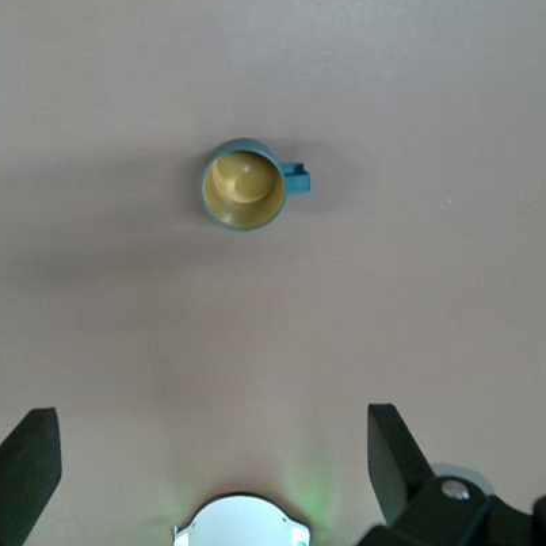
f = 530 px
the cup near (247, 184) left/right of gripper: right
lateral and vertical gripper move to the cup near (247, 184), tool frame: 1.3 centimetres right, 5.4 centimetres up
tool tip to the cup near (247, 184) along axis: 43.1 centimetres
